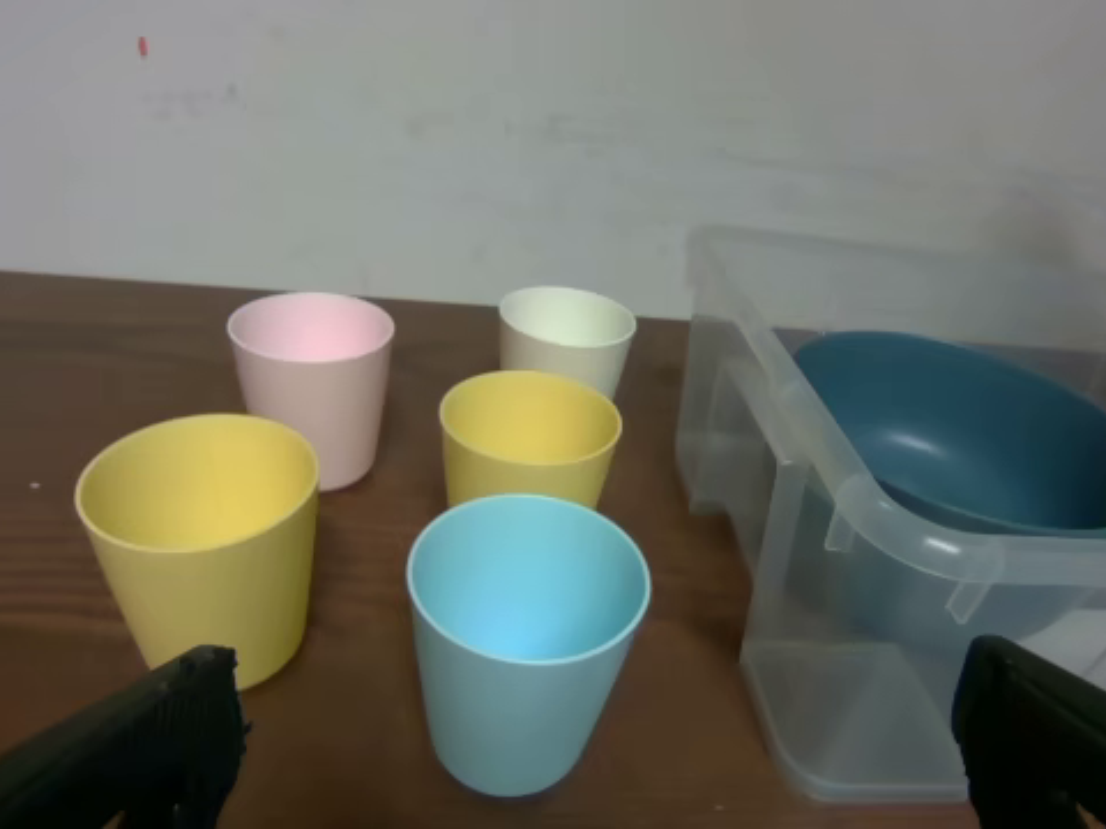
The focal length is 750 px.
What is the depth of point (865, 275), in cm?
42.4
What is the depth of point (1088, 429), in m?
0.356
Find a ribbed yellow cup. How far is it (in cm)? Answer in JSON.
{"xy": [197, 493], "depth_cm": 29.2}
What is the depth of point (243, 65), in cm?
49.8
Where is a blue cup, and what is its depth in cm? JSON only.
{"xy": [528, 574], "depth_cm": 27.6}
